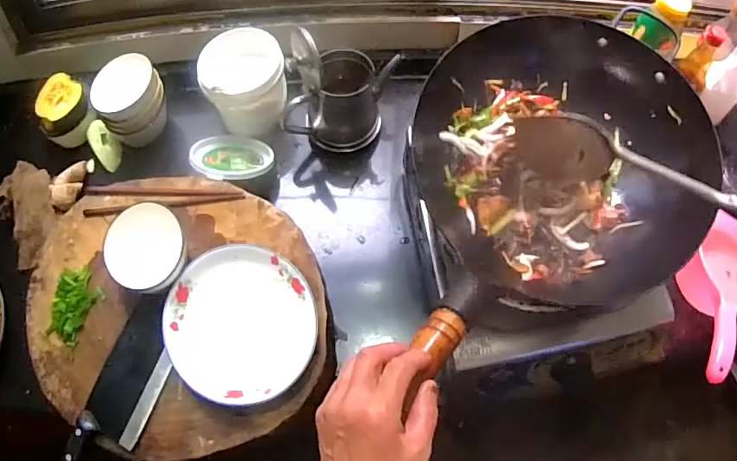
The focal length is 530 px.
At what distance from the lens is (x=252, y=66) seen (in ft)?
2.283

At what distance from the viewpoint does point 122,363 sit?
1.890 ft

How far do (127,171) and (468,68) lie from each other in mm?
685

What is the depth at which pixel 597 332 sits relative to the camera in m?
0.565

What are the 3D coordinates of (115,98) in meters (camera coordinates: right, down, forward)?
(-0.369, -0.168, 0.680)

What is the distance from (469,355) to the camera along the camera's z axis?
0.563m

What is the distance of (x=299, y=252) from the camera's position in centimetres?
63.2

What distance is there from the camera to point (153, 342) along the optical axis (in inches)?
23.04

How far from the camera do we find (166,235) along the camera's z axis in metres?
0.584

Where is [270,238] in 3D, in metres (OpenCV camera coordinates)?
(-0.119, 0.011, 0.639)

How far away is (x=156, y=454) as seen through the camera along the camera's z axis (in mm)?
530

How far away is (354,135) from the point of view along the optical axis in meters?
0.753

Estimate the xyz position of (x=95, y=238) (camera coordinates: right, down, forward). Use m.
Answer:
(-0.368, 0.020, 0.642)

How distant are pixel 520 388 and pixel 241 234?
37.6 cm
